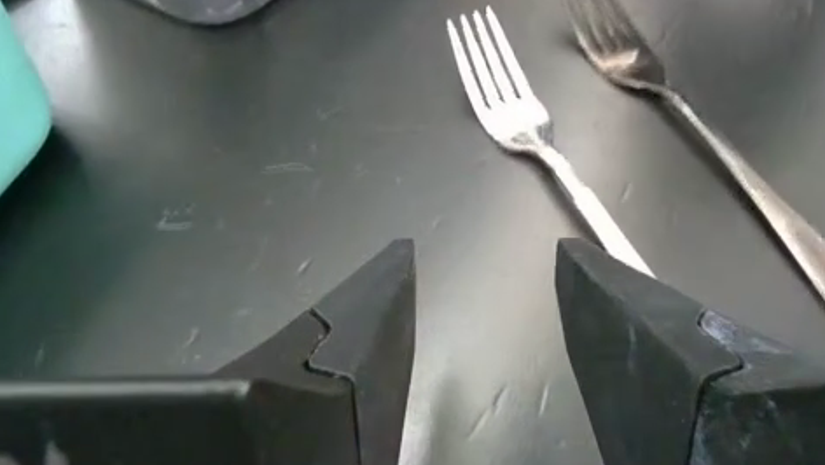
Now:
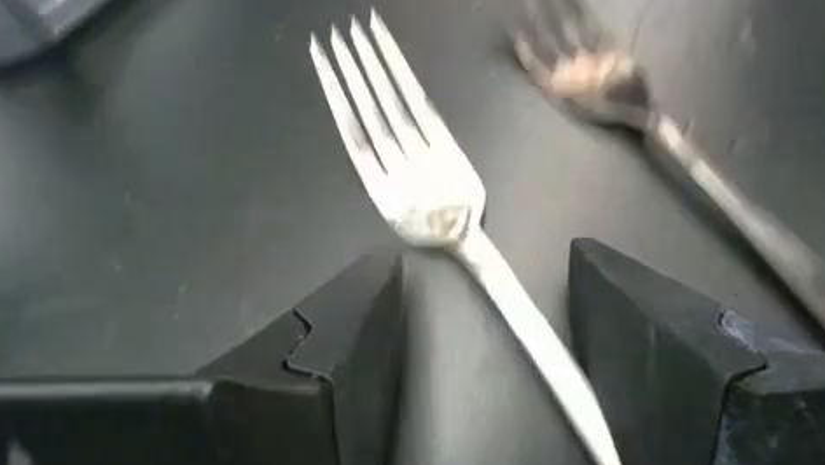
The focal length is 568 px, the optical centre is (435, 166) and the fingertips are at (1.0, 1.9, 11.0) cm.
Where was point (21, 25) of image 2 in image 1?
out of view
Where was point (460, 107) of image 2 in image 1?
[535, 74]
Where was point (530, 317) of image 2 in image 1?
[591, 202]
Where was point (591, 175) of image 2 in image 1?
[625, 120]
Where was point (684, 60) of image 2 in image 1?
[692, 55]
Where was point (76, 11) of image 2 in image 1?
out of view
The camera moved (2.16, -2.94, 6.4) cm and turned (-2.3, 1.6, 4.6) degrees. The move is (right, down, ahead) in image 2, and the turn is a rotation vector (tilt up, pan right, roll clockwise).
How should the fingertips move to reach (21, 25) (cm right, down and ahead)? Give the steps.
In image 1: out of view, so can't triangulate
Depth ~ 15.1 cm
Right of the camera ~ -11.2 cm
Down from the camera ~ -3.8 cm
From the fingertips = (right, down, depth) - fingertips = (-11.2, -3.8, 15.1) - (1.0, 1.9, 11.0) = (-12.2, -5.7, 4.1) cm
Between the fingers? no
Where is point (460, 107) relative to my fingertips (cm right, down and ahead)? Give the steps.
In image 1: (535, 74)
Lens distortion: small
Corrected for the turn = (535, 74) rotated by (2.3, -1.6, -4.6) degrees = (511, 44)
Shift in y = 44 - 107 = -63 px
Pixels from centre = 44 - 166 = -122 px
Depth = (focal length * move down - pixels from centre * move ahead) / shift = (568 * (-2.94) - (-122) * 6.4) / (-63) = (-1669.92 - (-780.8)) / (-63) = -889.12 / (-63) = 14.1 cm
Right of the camera = (x - centre x) * depth / focal length = (460 - 435) * 14.1 / 568 = 0.6 cm
Down from the camera = (y - centre y) * depth / focal length = (107 - 166) * 14.1 / 568 = -1.5 cm
From the fingertips = (right, down, depth) - fingertips = (0.6, -1.5, 14.1) - (1.0, 1.9, 11.0) = (-0.4, -3.4, 3.1) cm
Between the fingers? no
